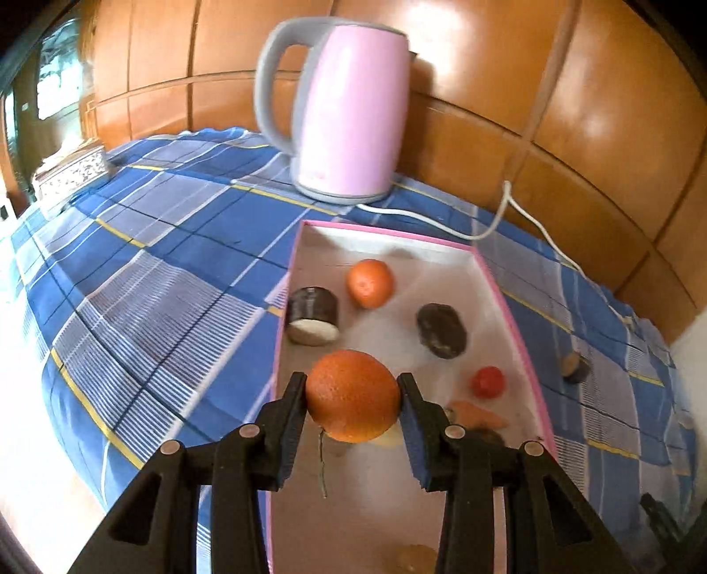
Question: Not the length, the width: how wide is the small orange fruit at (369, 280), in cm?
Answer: Looks like 3.6 cm.

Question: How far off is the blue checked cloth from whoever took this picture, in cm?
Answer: The depth is 18.9 cm.

